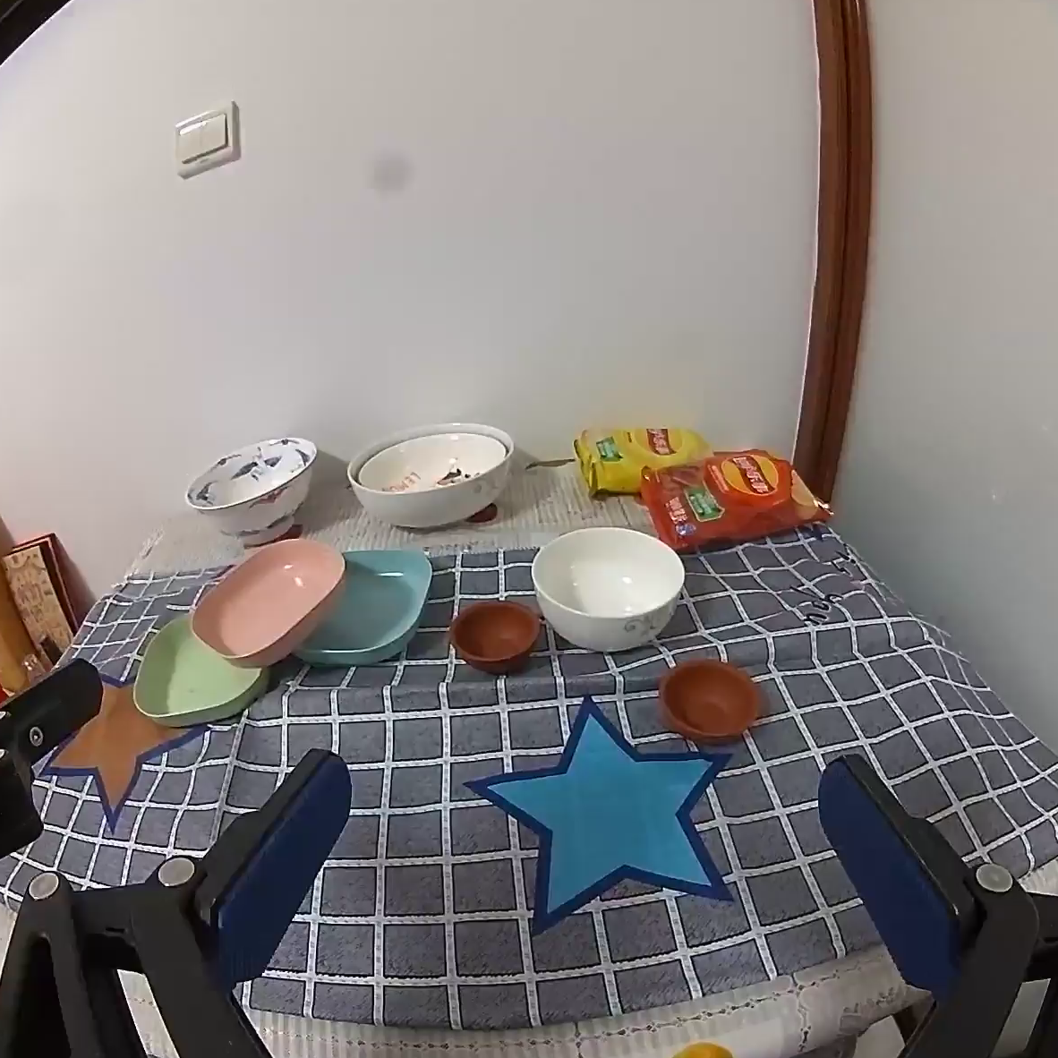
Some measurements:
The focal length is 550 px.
**What's the minimum gripper opening that fits around the white bowl at column 607, row 588? A rough figure will do.**
Roughly 5 inches

**Tell me how far it is between the yellow snack bag at column 611, row 455 and the red snack bag at column 741, row 495. A rough figure will do.**
Roughly 7 inches

